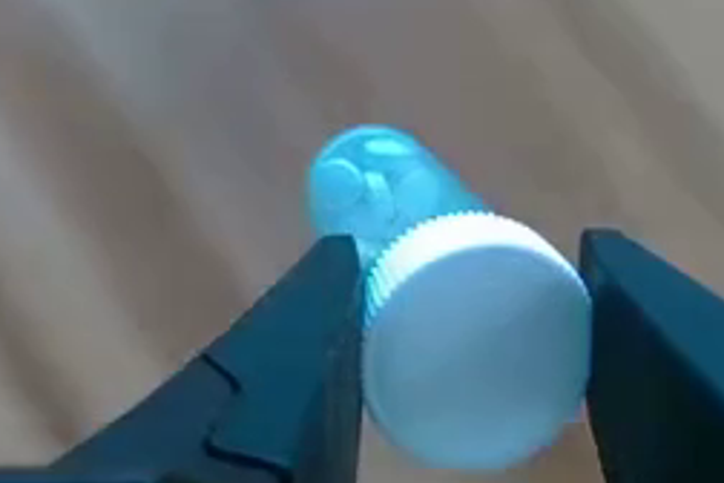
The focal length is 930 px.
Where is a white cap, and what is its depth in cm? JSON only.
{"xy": [478, 303], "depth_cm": 9.4}
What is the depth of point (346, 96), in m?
0.338
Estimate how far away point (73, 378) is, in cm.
32.2
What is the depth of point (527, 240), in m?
0.096
